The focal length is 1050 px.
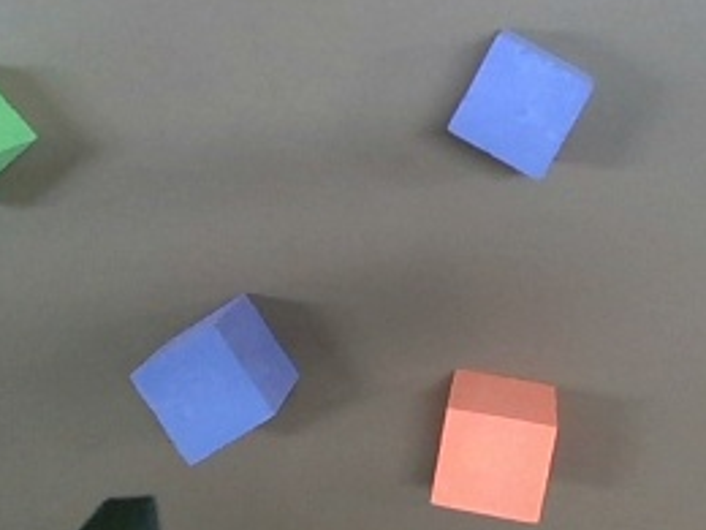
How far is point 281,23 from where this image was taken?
0.616 meters

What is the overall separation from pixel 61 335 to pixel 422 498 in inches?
9.61

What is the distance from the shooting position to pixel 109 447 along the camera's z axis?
27.99 inches

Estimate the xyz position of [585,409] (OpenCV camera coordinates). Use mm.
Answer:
(142, 88, 644)

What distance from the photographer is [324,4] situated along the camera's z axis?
1.993 feet

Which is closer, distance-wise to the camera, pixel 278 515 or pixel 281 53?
pixel 281 53

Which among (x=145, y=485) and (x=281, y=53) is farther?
(x=145, y=485)

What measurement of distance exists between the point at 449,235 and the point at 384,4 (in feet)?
0.464

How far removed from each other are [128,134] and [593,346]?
0.305m

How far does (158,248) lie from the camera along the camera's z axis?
0.669 metres

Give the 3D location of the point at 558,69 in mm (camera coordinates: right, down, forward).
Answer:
(108, -103, 541)

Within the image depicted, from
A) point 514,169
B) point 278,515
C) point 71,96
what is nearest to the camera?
point 514,169

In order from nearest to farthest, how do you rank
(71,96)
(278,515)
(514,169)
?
1. (514,169)
2. (71,96)
3. (278,515)

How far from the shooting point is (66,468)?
72.1 centimetres

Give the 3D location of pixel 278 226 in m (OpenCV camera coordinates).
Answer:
(-0.042, -0.024, 0.650)

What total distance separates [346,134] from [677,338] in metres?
0.233

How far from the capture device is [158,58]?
63.6cm

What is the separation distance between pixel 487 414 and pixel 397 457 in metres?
0.096

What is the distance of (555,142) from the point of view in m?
0.549

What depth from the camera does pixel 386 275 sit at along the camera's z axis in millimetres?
645

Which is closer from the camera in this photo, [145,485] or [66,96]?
[66,96]

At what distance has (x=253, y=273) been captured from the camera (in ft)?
2.170

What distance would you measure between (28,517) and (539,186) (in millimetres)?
388
